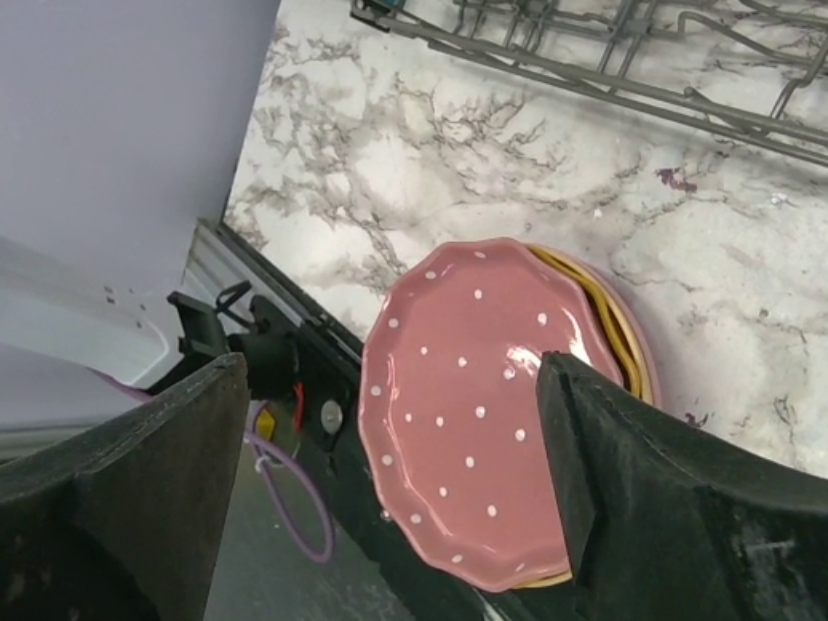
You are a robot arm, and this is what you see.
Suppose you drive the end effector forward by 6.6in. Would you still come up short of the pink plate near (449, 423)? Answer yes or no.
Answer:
no
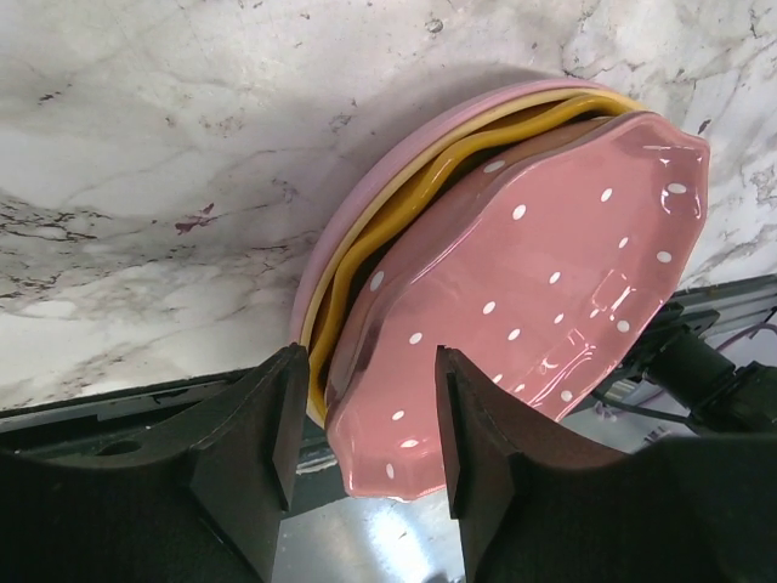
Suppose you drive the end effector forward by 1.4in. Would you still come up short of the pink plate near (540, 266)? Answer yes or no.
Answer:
yes
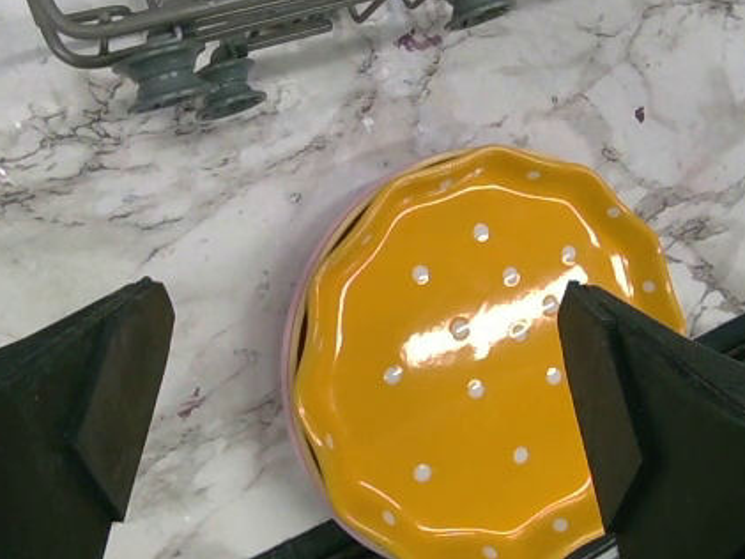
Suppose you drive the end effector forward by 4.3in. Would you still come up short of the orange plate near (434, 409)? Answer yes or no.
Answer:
no
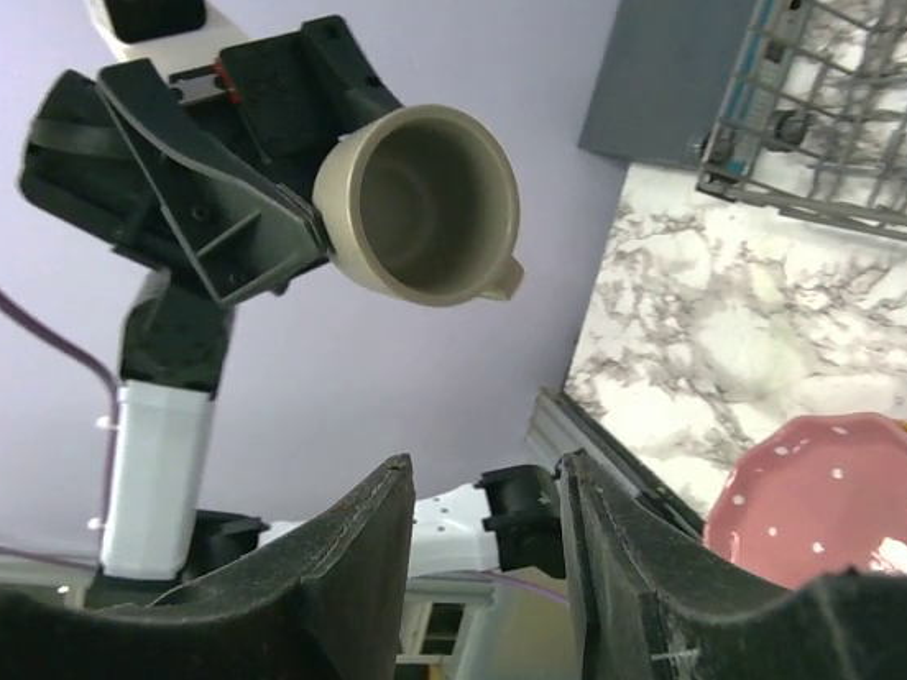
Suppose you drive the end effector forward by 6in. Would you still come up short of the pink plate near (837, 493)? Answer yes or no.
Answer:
no
